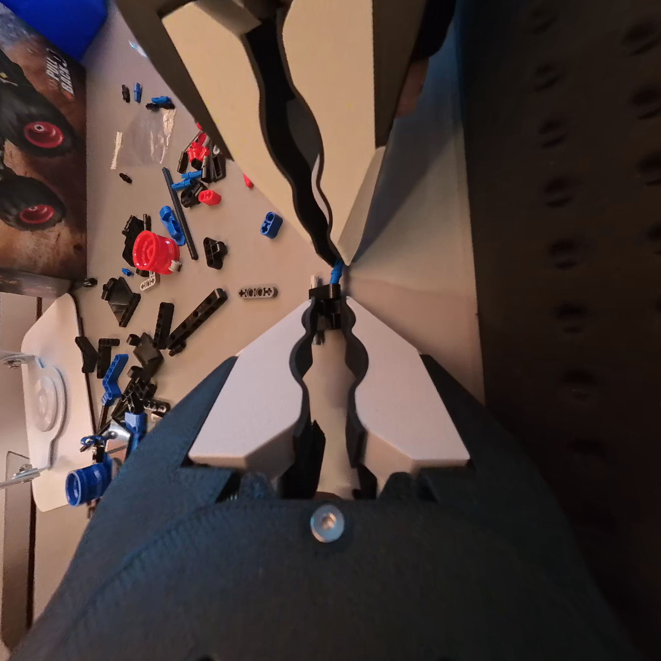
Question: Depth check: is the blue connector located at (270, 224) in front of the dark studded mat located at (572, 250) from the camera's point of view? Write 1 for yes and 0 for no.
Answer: 0

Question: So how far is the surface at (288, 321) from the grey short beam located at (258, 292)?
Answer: That's roughly 7.7 cm.

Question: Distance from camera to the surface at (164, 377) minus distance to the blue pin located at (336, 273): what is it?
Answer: I'd say 8.2 cm.

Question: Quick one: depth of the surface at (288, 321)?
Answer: Looks like 11.3 cm.

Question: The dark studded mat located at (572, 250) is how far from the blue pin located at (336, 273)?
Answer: About 9.5 cm, straight-line.

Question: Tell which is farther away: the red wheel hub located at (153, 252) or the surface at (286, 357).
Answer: I'd go with the red wheel hub located at (153, 252).

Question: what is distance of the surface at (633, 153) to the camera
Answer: Roughly 8.6 cm from the viewpoint.

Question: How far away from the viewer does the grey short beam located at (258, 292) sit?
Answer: Its depth is about 18.1 cm.

